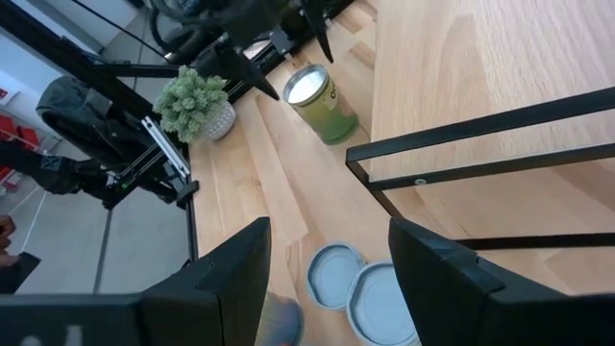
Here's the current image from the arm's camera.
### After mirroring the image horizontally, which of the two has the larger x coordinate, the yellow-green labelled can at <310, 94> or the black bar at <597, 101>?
The yellow-green labelled can

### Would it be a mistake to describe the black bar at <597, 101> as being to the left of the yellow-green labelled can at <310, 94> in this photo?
Yes

